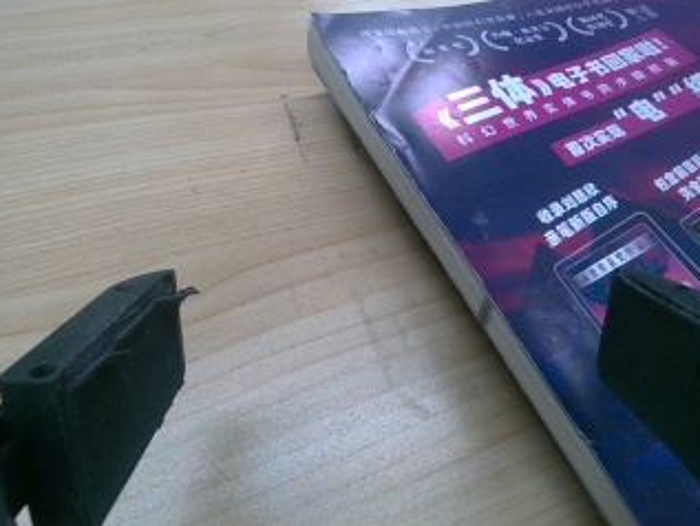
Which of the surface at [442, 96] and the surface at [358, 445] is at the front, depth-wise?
The surface at [358, 445]

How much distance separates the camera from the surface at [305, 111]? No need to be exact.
Roughly 199 mm

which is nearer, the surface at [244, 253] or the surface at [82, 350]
The surface at [82, 350]

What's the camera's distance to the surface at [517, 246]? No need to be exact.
Roughly 132 mm

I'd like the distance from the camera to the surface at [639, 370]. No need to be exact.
Roughly 79 mm

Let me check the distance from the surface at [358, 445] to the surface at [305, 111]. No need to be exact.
Roughly 134 mm

